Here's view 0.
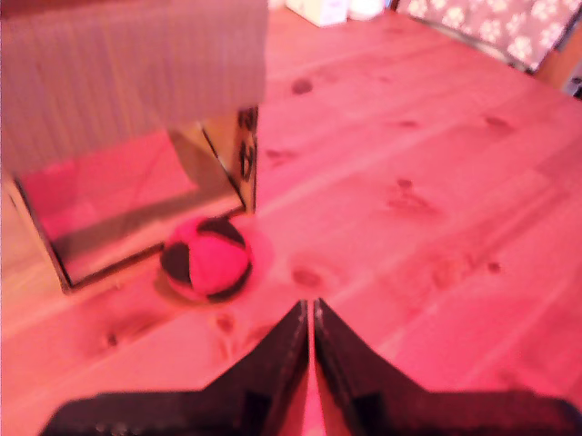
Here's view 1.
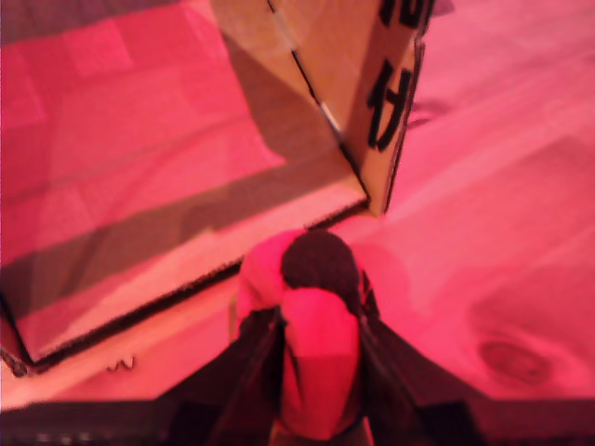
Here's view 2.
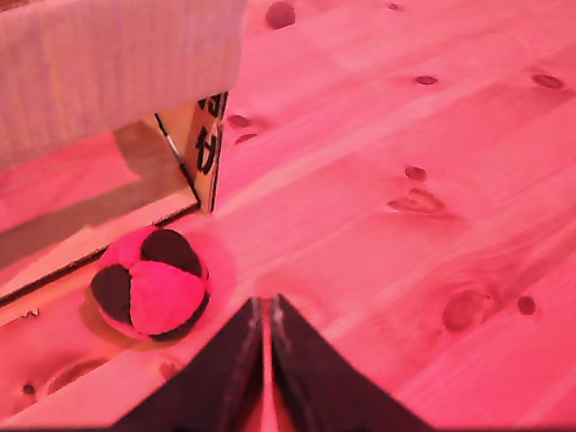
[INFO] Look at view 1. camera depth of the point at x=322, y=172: 17.4 cm
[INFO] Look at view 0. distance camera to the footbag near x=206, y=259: 25.3 cm
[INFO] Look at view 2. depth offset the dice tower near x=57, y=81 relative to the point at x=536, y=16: -34.0 cm
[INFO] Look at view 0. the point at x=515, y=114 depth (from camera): 48.1 cm
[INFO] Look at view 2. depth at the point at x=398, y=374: 31.9 cm
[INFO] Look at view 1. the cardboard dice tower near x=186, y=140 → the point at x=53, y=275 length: 6.6 cm
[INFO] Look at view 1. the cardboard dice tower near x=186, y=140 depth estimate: 16.3 cm
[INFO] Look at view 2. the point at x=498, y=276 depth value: 36.7 cm
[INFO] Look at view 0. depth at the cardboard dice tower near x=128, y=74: 19.9 cm
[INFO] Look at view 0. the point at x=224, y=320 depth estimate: 26.8 cm
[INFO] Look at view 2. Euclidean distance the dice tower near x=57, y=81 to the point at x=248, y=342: 14.9 cm
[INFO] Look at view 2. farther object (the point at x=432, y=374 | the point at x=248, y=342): the point at x=432, y=374
